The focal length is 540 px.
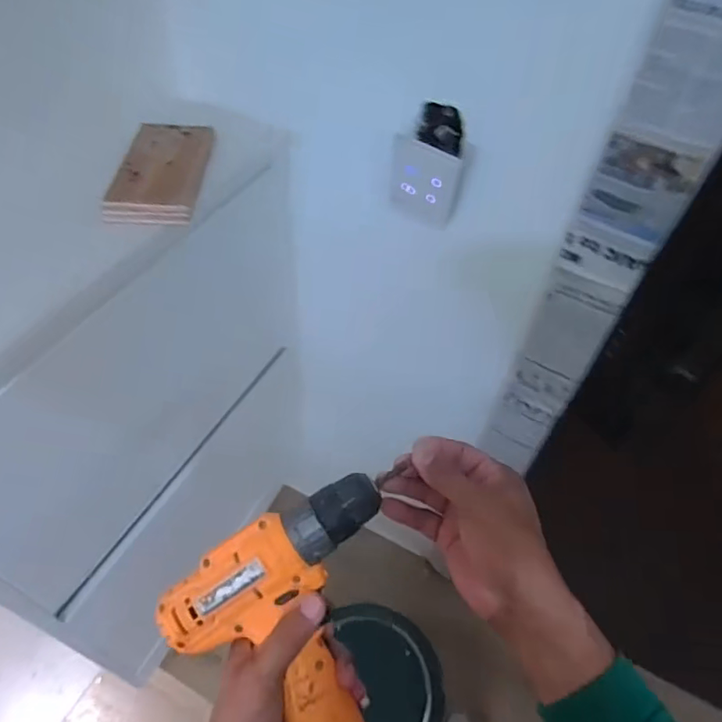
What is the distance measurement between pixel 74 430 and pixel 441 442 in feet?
1.53

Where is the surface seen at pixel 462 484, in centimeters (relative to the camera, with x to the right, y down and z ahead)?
(7.6, 9.2, 40.0)

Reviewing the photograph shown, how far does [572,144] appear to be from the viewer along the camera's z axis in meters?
0.75

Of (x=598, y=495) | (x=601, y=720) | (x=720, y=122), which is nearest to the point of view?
(x=601, y=720)

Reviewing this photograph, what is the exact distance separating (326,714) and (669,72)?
1.968ft

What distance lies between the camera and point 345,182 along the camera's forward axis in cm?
84.8

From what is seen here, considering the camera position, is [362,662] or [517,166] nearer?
[517,166]

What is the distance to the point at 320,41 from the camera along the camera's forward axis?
0.77m

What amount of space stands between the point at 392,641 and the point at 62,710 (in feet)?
2.60

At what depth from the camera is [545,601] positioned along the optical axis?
1.177 feet

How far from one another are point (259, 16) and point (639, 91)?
19.95 inches

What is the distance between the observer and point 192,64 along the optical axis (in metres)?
0.72

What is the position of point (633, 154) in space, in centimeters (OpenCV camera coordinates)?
(27.4, -20.8, 54.0)

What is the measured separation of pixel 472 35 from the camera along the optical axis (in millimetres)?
763

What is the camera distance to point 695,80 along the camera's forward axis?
0.47 metres

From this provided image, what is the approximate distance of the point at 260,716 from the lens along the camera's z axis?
371 mm

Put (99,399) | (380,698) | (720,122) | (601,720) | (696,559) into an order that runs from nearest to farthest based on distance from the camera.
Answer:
(601,720) < (720,122) < (99,399) < (380,698) < (696,559)

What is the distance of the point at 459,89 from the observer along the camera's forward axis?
2.612ft

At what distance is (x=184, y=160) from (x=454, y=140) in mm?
331

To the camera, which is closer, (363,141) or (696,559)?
(363,141)

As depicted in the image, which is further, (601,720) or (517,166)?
(517,166)

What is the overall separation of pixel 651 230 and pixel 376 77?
460mm

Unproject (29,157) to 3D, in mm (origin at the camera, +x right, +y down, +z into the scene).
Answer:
(-382, -234, 618)
